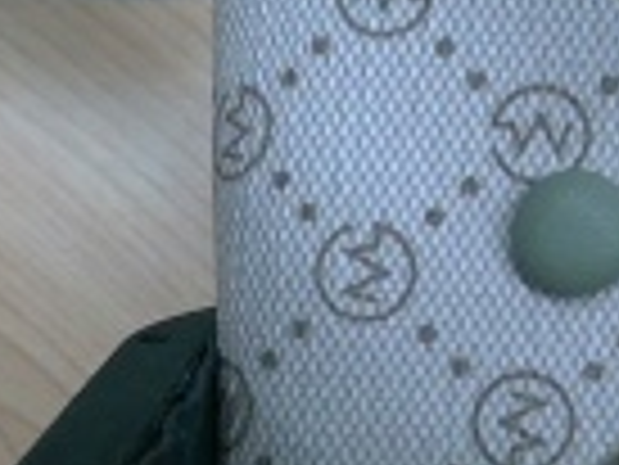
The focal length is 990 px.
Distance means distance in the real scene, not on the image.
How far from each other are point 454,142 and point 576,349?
20 mm

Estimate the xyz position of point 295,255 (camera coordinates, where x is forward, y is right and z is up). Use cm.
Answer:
(8.2, -0.1, -0.2)

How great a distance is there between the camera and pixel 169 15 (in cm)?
22.9

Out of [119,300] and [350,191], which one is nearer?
[350,191]

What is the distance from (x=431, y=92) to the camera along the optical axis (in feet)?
0.266

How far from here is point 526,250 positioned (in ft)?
0.258

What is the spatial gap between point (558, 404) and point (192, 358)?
0.032 m

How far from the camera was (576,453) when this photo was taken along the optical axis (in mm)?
78

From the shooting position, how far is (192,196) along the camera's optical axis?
223 mm

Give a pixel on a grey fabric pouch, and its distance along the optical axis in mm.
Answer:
(535, 223), 78 mm

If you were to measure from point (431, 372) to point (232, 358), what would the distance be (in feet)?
0.056

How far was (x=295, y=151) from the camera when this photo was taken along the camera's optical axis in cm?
8.3

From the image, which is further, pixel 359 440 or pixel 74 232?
pixel 74 232

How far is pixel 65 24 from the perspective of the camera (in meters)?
0.227

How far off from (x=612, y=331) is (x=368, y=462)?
0.076 feet

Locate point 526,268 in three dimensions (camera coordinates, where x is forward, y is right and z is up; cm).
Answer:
(7.9, 1.8, -0.3)

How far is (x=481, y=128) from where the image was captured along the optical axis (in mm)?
81
